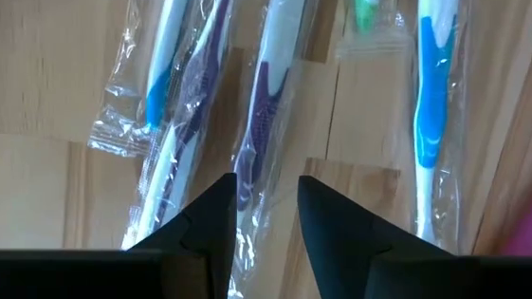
Q1. Tell me the end-effector-frame translation to the magenta cloth near column 523, row 246. Give it in cm. Number only. Use signs: + is right and up and forward.
A1. (11.6, -3.5, 1.5)

